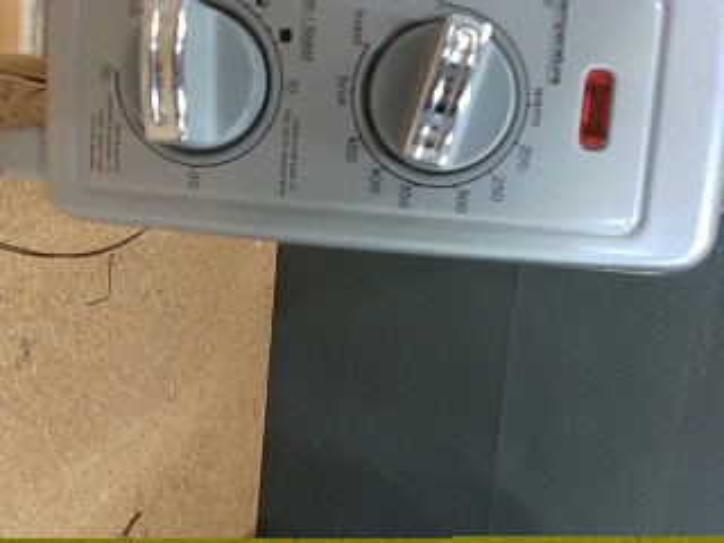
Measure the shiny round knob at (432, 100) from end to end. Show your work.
Real size ≈ 3.5 cm
Edges: (374, 121), (515, 71)
Size in pixels = √((515 - 374)² + (121 - 71)²) = 150 px
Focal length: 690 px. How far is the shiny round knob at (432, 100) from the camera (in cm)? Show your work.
Distance from the camera = focal length · real size / size in pixels = 690 · 3.5 / 150 = 16.1 cm
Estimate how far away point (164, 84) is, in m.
0.158
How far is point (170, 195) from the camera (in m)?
0.181
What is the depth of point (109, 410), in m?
0.360
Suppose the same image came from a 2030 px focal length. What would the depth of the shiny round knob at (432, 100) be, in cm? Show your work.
Distance from the camera = focal length · real size / size in pixels = 2030 · 3.5 / 150 = 47.4 cm
